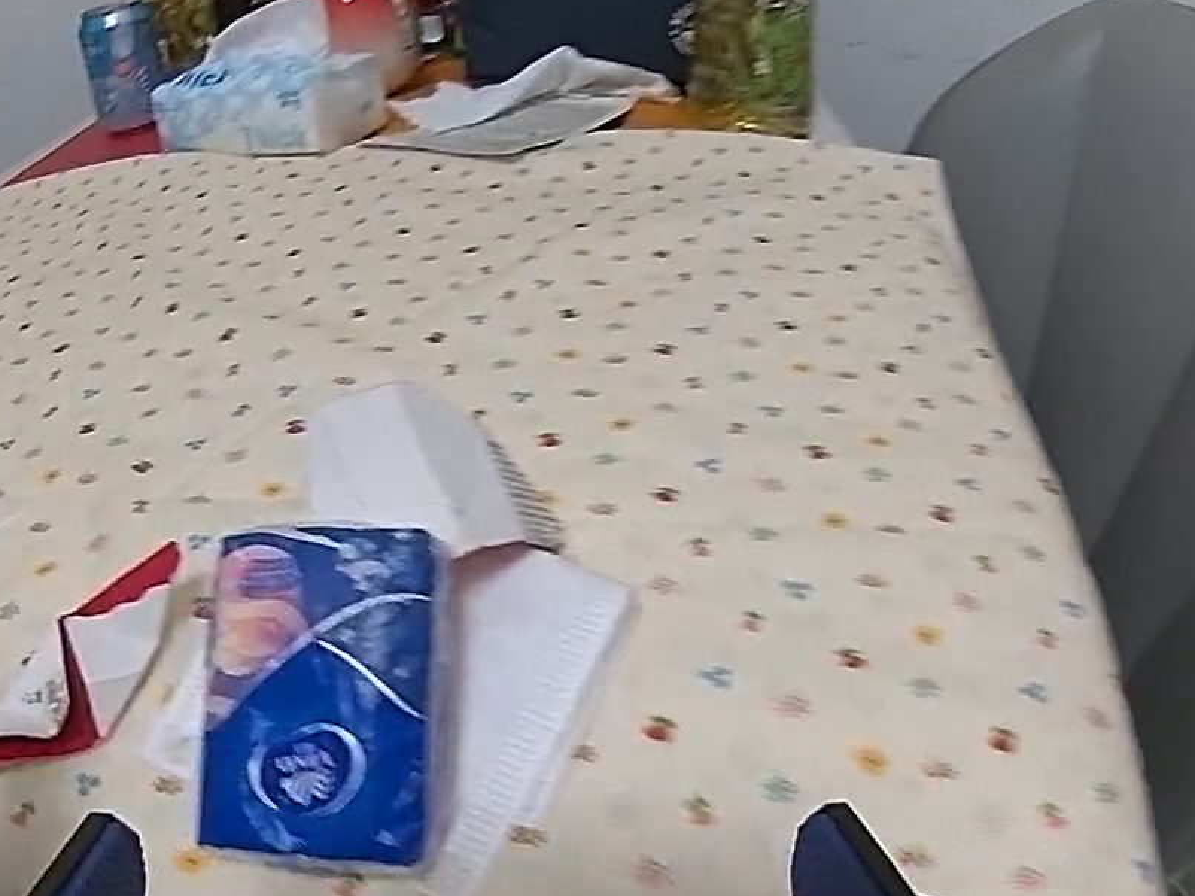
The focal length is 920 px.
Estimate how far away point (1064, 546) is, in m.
0.249
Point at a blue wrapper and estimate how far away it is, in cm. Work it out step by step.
Position in the image: (318, 749)
Opposite edges: (313, 862), (329, 526)
Apparent size = √((329 - 313)² + (862 - 526)²) = 336 px
Actual size ≈ 7.3 cm
Distance = focal length · actual size / apparent size = 920 · 7.3 / 336 = 20.0 cm
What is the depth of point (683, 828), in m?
0.195
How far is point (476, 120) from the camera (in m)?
0.566
